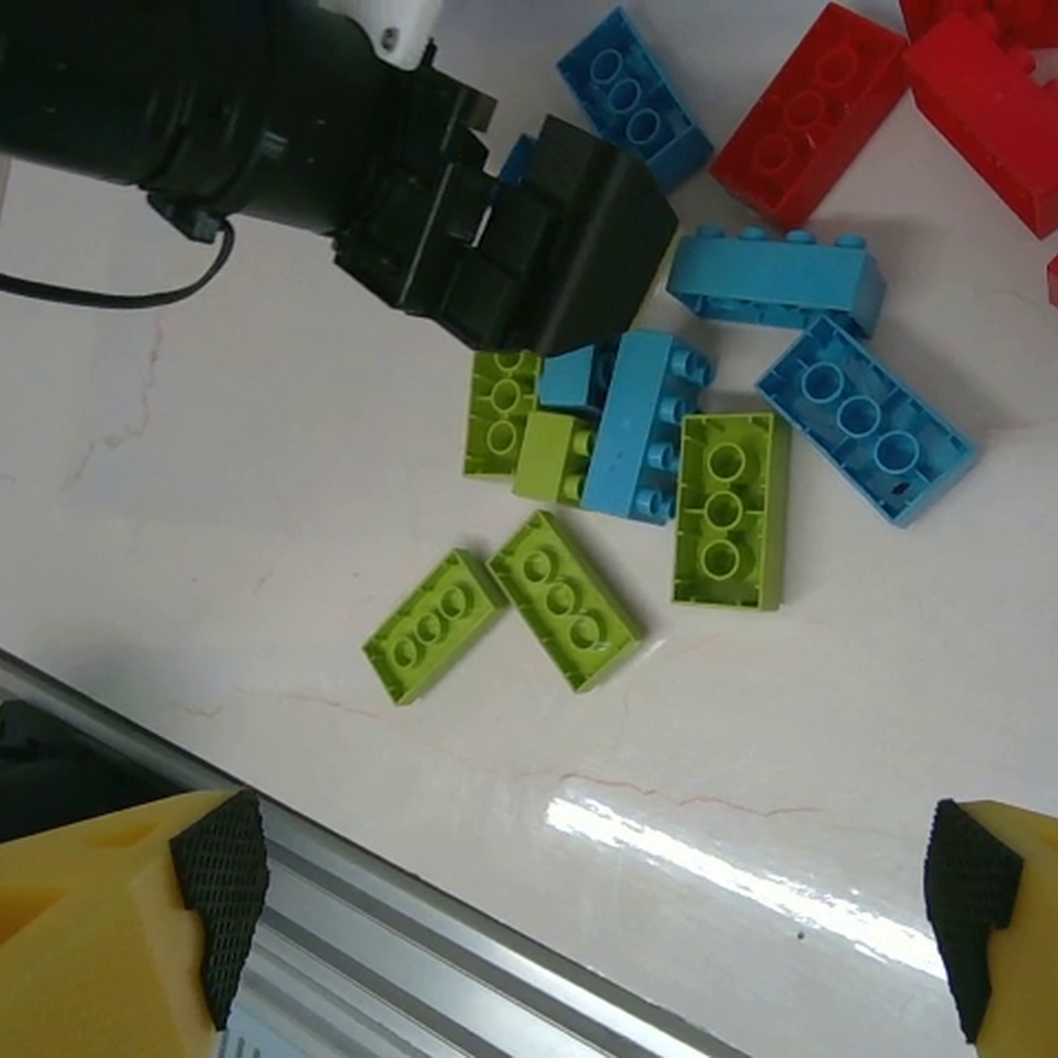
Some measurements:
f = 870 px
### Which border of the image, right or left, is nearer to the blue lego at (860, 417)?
right

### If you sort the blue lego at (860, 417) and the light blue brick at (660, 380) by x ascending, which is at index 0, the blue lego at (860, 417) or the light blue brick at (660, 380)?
the light blue brick

